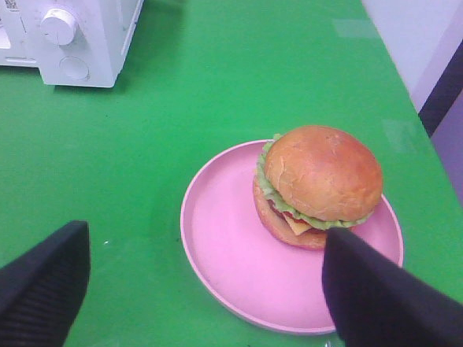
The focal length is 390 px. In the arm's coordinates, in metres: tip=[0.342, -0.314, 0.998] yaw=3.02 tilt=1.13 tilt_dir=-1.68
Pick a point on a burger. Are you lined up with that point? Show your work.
Burger: at (318, 185)
Where the gripper would land if lowered straight down: below the image
Error right in the image ≈ 0.090 m
Error up in the image ≈ 0.143 m
Image right, in the arm's axes = (cos(yaw), sin(yaw)) = (cos(3.02), sin(3.02)) = (-0.993, 0.121)
Image up, in the arm's axes = (-sin(yaw), cos(yaw)) = (-0.121, -0.993)
Move = error right · image right + error up · image up = 0.090 · (-0.993, 0.121) + 0.143 · (-0.121, -0.993) = (-0.107, -0.131) m
New position = tip + move = (0.342, -0.314) + (-0.107, -0.131) = (0.235, -0.445) m
Distance to move = √((-0.107)² + (-0.131)²) = 0.169 m
Lined up (within 0.02 m)? 0.169 ≥ 0.02, so no
